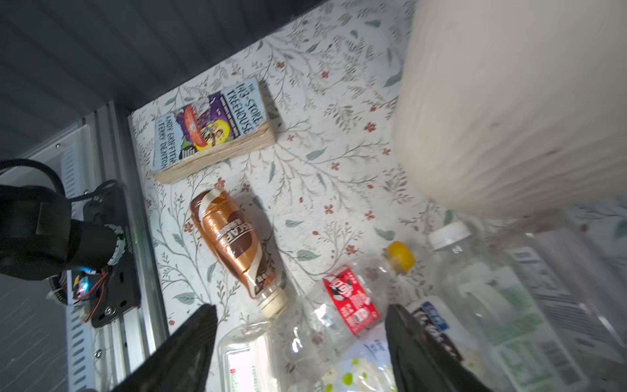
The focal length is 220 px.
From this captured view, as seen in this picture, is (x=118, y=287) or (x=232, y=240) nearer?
(x=232, y=240)

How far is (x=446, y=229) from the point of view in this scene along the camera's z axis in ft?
0.768

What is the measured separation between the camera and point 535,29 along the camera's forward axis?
0.099m

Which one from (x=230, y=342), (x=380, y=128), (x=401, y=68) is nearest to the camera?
(x=230, y=342)

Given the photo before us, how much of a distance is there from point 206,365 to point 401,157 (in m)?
0.281

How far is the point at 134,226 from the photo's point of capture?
0.352 meters

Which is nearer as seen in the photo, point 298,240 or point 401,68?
point 298,240

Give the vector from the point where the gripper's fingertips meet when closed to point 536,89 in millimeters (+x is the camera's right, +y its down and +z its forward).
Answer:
(117, -99, 16)

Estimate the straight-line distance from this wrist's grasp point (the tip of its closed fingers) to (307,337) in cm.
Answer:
19.6

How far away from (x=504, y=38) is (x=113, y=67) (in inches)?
22.72

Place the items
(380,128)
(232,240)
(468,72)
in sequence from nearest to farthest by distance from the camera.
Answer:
(468,72)
(232,240)
(380,128)

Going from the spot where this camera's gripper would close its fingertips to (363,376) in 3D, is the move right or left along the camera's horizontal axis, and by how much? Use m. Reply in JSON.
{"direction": "right", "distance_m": 0.051}

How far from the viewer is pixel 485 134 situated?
0.494 ft

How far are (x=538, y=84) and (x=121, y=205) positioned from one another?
1.642 feet

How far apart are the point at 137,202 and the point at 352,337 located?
38.1cm

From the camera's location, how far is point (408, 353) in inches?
3.23

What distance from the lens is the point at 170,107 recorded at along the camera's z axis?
0.427 metres

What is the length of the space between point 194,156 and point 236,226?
0.140m

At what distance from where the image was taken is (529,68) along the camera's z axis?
0.355 ft

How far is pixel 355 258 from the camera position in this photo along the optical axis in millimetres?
278

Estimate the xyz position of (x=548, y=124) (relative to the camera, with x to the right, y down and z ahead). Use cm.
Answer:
(13.1, -3.4, 11.7)

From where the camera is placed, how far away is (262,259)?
27.0 centimetres

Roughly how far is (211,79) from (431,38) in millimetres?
403

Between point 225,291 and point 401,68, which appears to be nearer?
point 225,291

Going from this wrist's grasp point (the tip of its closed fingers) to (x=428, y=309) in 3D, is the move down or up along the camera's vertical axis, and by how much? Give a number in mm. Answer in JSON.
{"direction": "down", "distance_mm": 45}

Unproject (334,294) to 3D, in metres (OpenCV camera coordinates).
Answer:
(0.031, 0.095, 0.217)

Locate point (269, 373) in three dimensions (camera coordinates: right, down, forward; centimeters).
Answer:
(-3.4, 16.5, 21.3)
